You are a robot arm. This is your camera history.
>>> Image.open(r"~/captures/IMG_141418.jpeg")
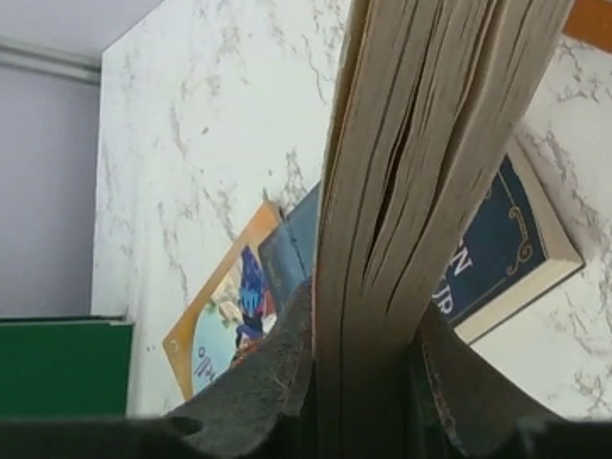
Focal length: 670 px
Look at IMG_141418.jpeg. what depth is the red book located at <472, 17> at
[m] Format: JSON {"estimate_m": 0.081}
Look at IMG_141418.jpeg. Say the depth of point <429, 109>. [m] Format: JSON {"estimate_m": 0.087}
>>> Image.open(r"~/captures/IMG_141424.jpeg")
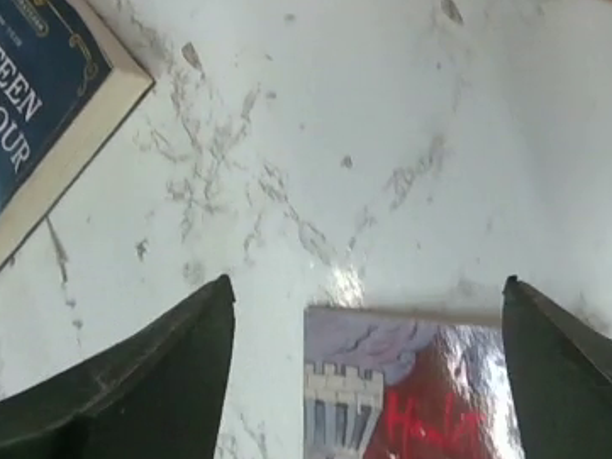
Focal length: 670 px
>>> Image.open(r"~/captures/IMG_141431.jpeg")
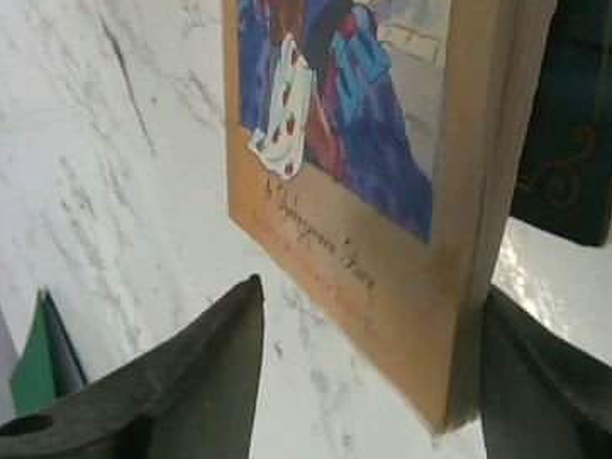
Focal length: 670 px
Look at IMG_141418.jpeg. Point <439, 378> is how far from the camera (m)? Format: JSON {"estimate_m": 0.090}
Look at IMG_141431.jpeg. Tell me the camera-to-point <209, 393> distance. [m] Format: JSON {"estimate_m": 0.104}
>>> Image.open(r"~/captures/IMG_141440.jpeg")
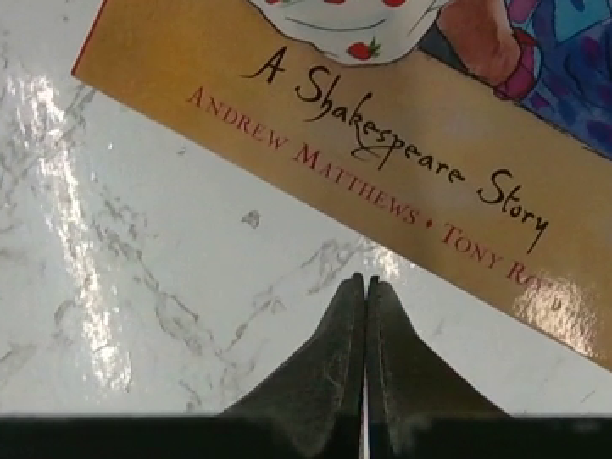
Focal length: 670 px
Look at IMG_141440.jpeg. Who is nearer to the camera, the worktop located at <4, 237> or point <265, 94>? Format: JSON {"estimate": "point <265, 94>"}
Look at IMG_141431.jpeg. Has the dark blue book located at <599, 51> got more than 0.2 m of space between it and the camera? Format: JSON {"estimate": false}
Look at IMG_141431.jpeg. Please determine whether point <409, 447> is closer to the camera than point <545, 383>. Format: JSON {"estimate": false}
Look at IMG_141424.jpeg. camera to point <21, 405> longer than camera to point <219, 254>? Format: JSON {"estimate": false}
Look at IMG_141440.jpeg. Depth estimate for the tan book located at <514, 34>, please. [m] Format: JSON {"estimate_m": 0.124}
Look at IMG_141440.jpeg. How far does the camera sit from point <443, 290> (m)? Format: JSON {"estimate_m": 0.208}
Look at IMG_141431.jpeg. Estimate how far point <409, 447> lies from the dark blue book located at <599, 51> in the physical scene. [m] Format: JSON {"estimate_m": 0.205}
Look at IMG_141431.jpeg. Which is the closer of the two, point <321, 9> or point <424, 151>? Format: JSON {"estimate": "point <424, 151>"}
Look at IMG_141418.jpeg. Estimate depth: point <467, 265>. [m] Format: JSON {"estimate_m": 0.331}
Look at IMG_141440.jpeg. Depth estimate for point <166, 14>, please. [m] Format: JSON {"estimate_m": 0.129}
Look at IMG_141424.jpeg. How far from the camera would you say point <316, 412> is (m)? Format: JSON {"estimate_m": 0.316}
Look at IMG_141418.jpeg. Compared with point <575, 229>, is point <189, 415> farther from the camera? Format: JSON {"estimate": false}
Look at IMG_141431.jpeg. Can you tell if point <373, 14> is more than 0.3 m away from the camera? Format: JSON {"estimate": false}
